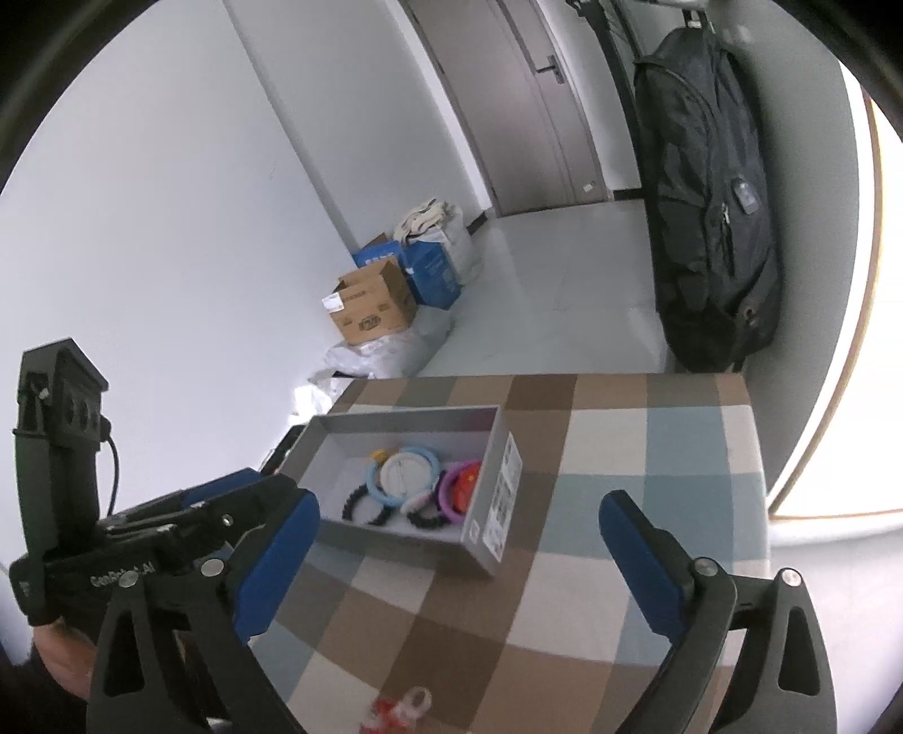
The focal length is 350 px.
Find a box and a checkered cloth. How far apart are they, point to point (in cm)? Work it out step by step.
Box: pixel (371, 304), depth ≈ 112.6 cm
Checkered cloth: pixel (550, 646), depth ≈ 15.2 cm
Difference in the image plane ≈ 56.1 cm
Depth difference = 112.6 − 15.2 = 97.4 cm
Distance = √(difference in the image plane² + depth difference²) = √(56.1² + 97.4²) = 112.4 cm
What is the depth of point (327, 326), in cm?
123.1
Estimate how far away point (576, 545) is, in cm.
19.4
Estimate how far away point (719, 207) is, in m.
0.237
